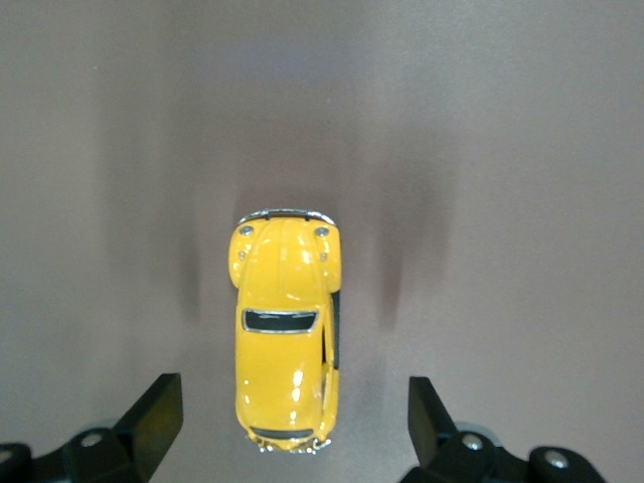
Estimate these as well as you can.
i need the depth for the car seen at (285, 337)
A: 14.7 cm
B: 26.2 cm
A
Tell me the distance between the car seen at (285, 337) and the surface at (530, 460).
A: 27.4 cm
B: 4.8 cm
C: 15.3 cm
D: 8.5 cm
D
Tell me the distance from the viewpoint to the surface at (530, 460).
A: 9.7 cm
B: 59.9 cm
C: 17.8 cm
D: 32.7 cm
A
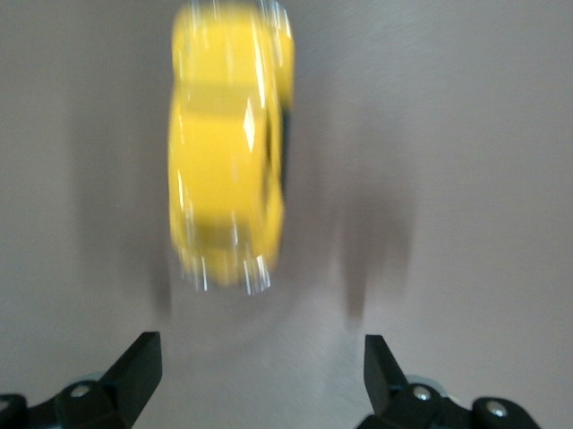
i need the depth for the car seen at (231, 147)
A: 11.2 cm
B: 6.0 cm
A
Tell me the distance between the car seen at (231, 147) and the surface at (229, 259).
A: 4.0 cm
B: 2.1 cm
A
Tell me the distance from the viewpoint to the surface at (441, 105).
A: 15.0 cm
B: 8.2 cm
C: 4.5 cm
A
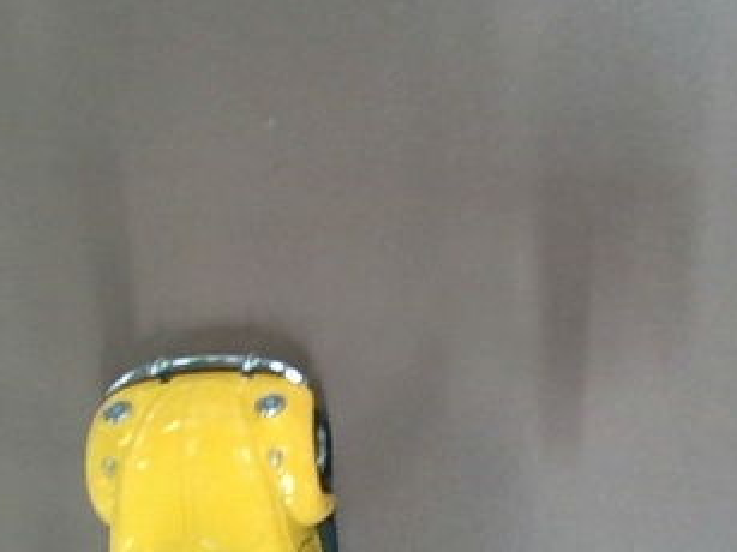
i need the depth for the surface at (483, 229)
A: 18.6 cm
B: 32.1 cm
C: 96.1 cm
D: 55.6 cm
A
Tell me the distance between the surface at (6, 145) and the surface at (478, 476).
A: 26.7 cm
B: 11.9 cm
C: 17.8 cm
B
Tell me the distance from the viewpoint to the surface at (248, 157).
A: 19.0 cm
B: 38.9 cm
A
